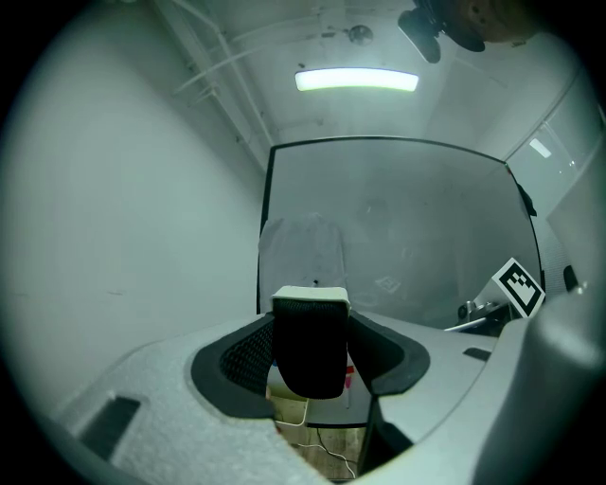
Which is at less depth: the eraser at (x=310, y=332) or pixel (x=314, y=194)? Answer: Going with the eraser at (x=310, y=332).
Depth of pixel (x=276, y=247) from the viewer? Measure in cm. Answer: 35.5cm, roughly.
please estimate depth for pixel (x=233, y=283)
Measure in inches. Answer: It's 69.8in away.
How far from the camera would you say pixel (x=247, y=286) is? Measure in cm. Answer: Around 204.1cm.
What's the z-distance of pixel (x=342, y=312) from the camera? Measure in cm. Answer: Its depth is about 8.2cm.
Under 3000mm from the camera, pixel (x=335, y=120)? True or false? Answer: true
